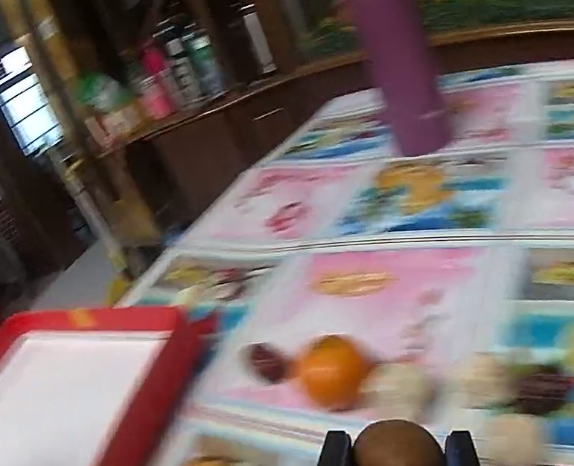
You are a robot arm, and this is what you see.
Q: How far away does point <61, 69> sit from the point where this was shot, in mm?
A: 1911
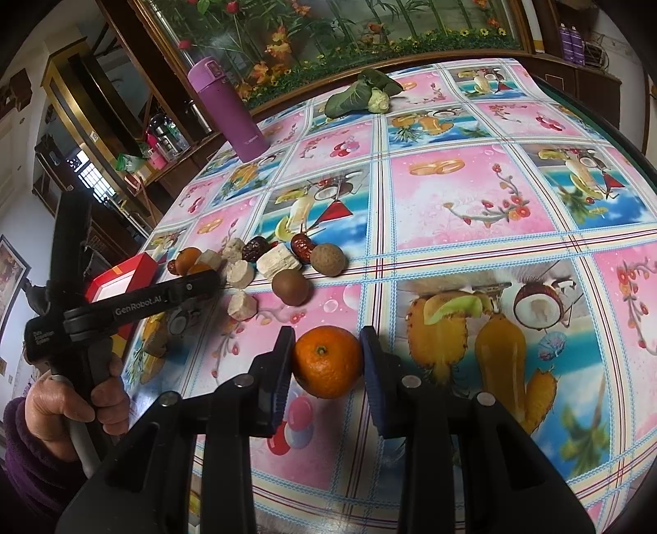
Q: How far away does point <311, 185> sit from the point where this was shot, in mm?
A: 269
